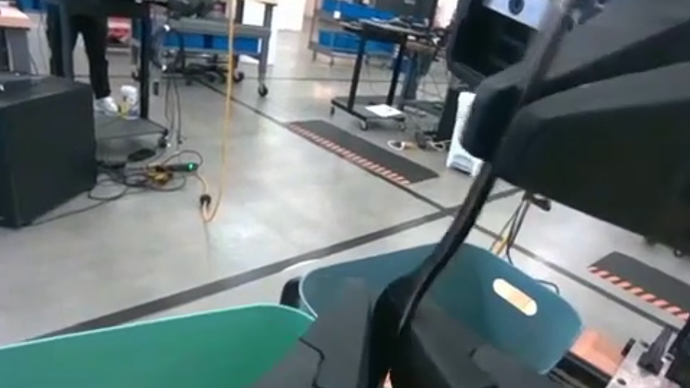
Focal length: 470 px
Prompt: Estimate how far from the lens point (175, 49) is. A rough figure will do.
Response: 420 centimetres

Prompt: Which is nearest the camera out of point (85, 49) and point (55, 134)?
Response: Point (55, 134)

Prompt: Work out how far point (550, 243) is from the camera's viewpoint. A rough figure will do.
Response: 301 centimetres

